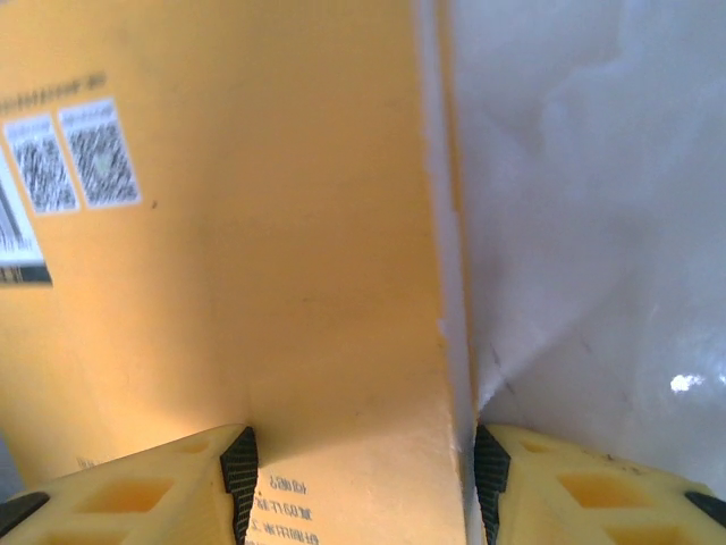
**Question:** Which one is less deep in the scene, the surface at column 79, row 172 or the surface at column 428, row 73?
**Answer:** The surface at column 428, row 73.

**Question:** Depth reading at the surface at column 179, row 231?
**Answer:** 83 mm.

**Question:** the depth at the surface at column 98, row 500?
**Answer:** 64 mm.

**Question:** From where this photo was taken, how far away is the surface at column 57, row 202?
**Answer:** 90 mm.

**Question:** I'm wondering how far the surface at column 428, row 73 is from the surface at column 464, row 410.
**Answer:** 58 mm.

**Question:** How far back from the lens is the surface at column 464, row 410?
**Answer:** 83 mm.

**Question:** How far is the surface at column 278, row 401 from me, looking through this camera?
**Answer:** 87 mm.

